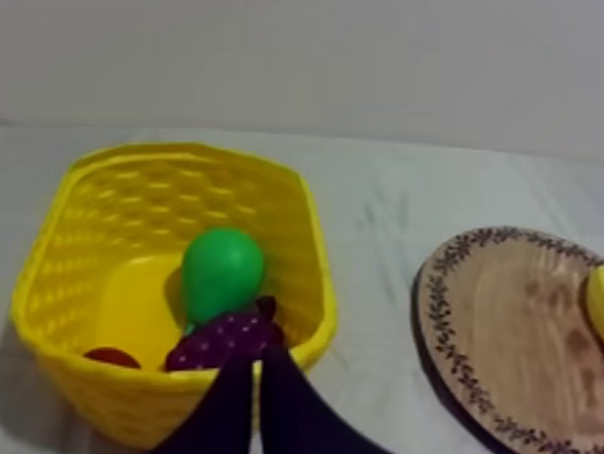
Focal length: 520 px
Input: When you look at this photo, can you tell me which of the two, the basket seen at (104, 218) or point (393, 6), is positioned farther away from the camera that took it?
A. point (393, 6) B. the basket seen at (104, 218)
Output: A
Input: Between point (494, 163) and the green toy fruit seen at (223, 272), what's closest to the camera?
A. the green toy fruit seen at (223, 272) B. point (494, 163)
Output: A
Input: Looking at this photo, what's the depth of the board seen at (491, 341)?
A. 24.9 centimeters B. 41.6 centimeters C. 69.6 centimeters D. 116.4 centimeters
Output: B
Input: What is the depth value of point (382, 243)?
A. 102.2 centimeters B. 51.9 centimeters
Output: B
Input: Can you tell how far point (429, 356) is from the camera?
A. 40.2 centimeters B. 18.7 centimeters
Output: A
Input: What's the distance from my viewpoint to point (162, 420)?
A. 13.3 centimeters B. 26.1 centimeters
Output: B
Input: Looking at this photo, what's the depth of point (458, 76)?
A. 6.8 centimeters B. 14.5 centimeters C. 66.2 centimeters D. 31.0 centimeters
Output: C
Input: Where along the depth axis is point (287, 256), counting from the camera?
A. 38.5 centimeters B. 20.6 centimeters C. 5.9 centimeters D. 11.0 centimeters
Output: A
